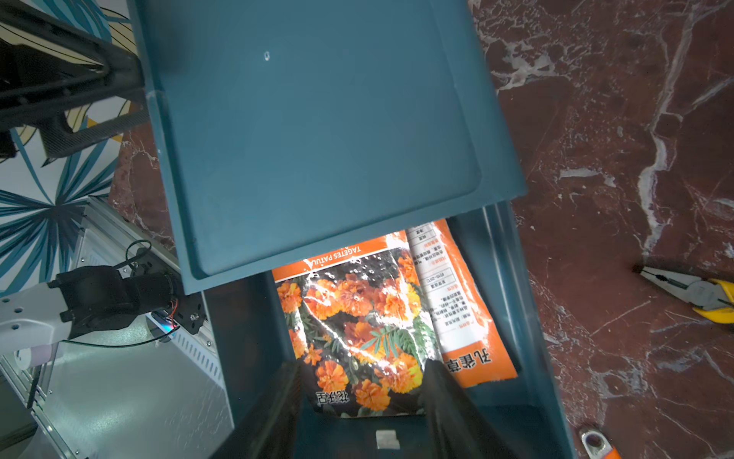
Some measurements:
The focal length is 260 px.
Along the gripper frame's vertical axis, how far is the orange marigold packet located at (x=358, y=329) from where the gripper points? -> down by 0.058 m
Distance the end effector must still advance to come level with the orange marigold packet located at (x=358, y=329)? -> 0.073 m
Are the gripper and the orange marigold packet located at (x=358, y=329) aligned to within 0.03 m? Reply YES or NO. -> NO
